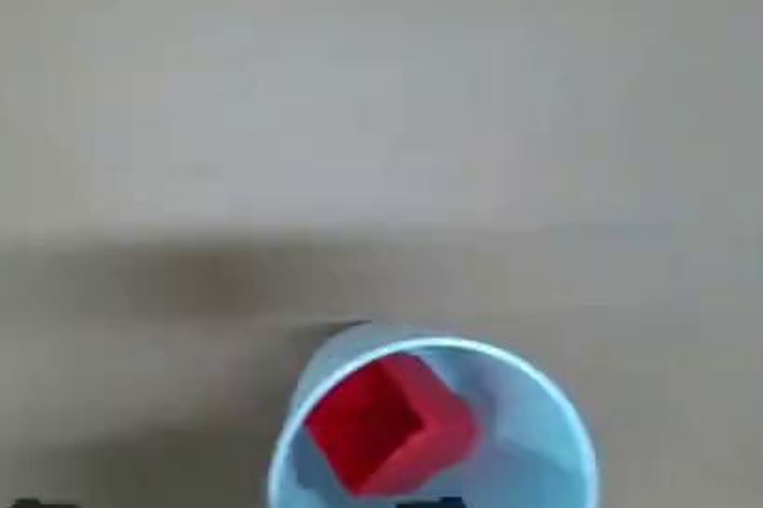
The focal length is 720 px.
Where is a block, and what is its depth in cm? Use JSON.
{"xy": [386, 421], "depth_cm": 19.5}
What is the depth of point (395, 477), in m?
0.20
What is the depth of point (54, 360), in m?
0.24
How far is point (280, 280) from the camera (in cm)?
24.2
